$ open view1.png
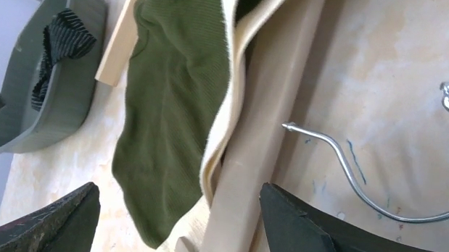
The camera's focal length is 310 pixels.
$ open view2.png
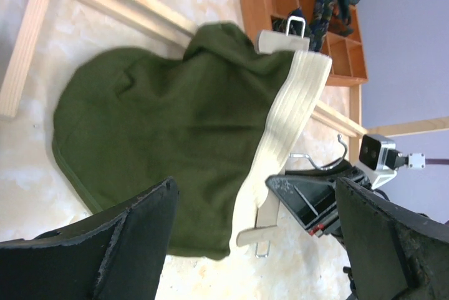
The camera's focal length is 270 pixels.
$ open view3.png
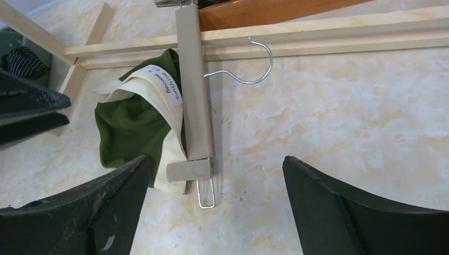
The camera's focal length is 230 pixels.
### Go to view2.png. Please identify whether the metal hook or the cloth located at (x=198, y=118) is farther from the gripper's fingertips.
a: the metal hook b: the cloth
a: the metal hook

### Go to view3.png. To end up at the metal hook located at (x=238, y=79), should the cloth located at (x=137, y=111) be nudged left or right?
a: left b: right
b: right

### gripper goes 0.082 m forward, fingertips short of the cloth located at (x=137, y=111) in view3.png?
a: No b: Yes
b: Yes

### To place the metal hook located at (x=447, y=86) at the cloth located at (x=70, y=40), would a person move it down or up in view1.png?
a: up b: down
a: up

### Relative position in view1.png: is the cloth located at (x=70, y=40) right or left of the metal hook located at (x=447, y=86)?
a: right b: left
b: left

